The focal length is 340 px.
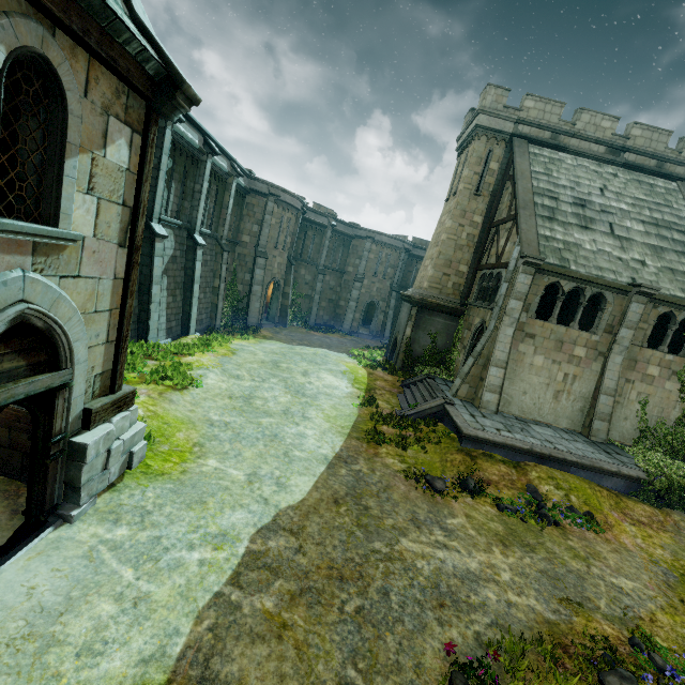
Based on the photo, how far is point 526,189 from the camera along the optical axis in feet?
54.4

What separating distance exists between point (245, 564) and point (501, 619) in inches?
187

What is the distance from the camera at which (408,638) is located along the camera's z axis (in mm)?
5465

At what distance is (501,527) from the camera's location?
898cm

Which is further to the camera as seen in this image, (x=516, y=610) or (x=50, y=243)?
(x=516, y=610)

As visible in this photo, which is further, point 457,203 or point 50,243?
point 457,203

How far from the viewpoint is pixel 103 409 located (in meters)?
6.27

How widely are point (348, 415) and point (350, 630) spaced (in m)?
8.44

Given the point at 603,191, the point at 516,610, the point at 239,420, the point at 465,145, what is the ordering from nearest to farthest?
the point at 516,610 → the point at 239,420 → the point at 603,191 → the point at 465,145

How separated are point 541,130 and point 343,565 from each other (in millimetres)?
22659

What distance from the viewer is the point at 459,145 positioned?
2164 cm

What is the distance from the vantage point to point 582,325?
20.3 metres

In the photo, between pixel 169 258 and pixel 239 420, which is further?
pixel 169 258

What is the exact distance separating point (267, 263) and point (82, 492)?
71.7 ft

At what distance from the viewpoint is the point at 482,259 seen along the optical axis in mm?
19516

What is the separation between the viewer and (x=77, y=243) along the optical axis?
5.06 meters

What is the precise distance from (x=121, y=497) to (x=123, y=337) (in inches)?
124

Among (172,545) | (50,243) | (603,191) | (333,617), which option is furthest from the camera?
(603,191)

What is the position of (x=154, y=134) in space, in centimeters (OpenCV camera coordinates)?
(-326, -362, 595)

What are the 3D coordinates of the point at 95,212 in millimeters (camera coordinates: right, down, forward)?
(-3779, -1992, 5246)

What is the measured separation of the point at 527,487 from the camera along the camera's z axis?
11.0 m

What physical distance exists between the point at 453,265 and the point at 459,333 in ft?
13.3

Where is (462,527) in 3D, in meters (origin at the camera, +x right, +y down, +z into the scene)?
(3.07, 4.71, 8.74)
